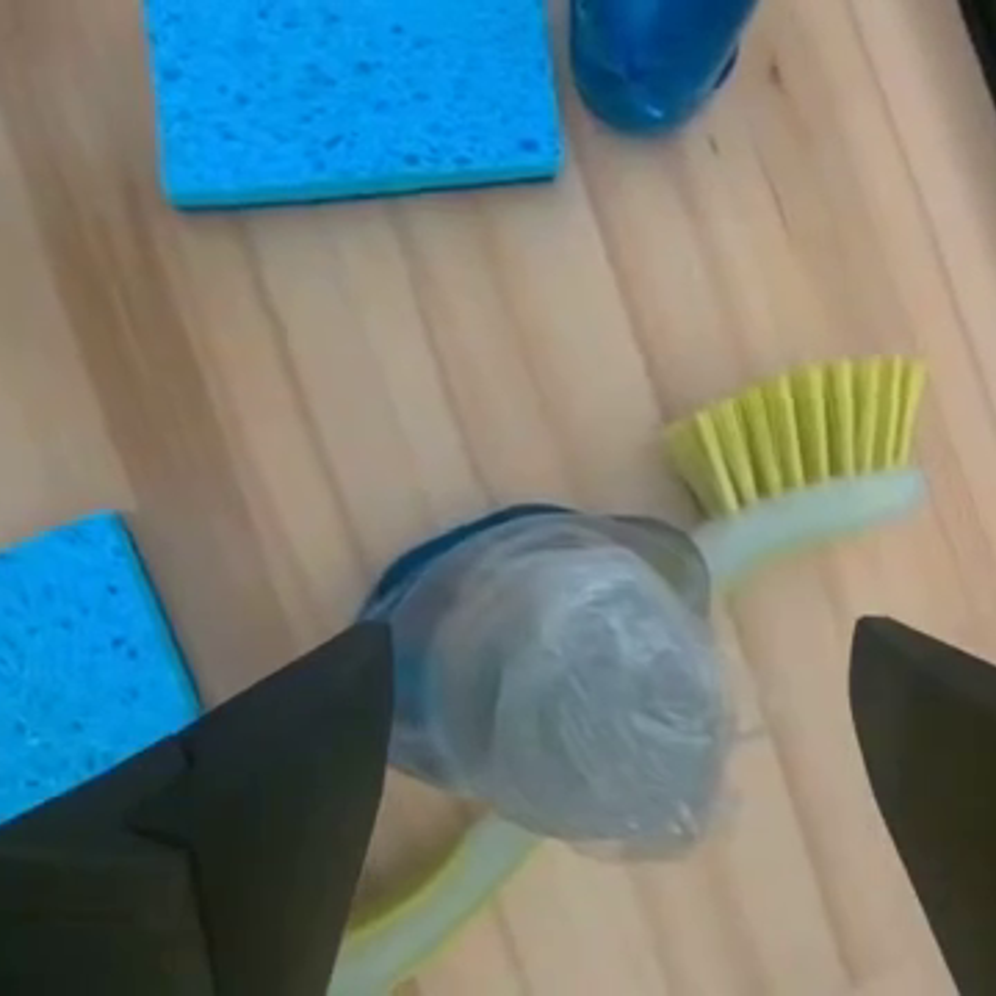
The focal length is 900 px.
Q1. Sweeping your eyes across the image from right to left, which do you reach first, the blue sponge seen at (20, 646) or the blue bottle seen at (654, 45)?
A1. the blue bottle

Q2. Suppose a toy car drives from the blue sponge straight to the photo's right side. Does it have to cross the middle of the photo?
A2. yes

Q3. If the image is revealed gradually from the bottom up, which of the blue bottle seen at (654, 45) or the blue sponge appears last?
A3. the blue bottle

